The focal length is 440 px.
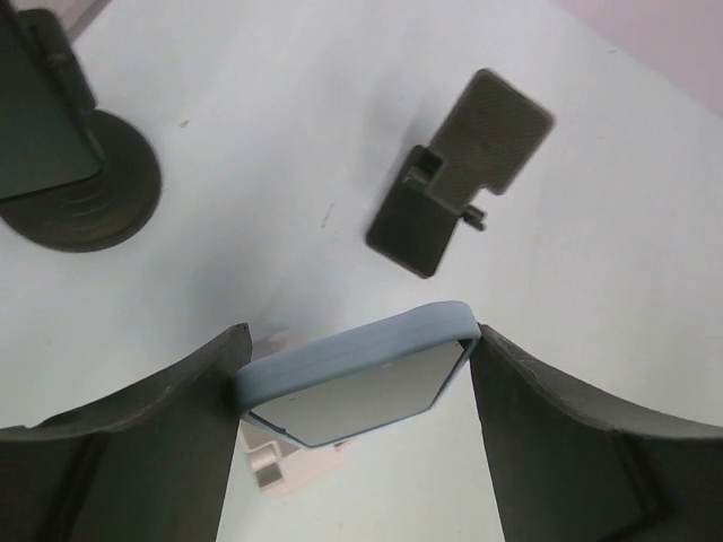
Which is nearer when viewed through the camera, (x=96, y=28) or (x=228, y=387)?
(x=228, y=387)

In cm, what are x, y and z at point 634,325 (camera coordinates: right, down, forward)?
(27.4, 5.2, 44.6)

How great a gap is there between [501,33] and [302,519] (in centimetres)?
51.8

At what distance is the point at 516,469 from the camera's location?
10.3 cm

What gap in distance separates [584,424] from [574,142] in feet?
1.59

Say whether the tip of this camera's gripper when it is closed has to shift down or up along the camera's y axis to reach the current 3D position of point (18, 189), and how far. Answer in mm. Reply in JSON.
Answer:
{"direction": "up", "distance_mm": 61}

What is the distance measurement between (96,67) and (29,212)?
136mm

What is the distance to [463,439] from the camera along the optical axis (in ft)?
1.20

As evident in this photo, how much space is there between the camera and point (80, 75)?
172 millimetres

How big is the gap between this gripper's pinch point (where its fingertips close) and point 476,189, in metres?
0.22

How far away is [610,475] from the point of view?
6.4 cm

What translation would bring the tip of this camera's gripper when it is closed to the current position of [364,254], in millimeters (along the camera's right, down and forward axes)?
(1, -35, 231)

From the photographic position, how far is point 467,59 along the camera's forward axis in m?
0.47

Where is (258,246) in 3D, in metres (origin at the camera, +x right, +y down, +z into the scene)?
(-0.087, -0.022, 0.356)

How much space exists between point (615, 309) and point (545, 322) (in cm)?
8.8

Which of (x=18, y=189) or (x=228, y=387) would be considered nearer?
(x=228, y=387)

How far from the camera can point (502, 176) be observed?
32.5 cm

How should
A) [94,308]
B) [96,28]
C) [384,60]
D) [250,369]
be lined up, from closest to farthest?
[250,369]
[94,308]
[96,28]
[384,60]

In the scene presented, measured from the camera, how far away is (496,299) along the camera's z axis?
1.334 feet

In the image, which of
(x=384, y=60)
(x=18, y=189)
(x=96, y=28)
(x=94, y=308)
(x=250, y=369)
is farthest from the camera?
(x=384, y=60)

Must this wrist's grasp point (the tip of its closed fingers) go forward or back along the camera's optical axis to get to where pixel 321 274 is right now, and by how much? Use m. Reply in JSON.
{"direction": "forward", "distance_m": 0.216}

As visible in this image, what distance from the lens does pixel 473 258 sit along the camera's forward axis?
410mm

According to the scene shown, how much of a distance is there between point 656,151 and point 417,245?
1.133ft

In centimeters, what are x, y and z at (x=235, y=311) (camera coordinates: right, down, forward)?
(-10.0, 2.8, 34.0)

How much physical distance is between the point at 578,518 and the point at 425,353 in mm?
58

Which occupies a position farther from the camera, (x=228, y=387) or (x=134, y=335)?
(x=134, y=335)

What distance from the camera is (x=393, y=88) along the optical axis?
16.91 inches
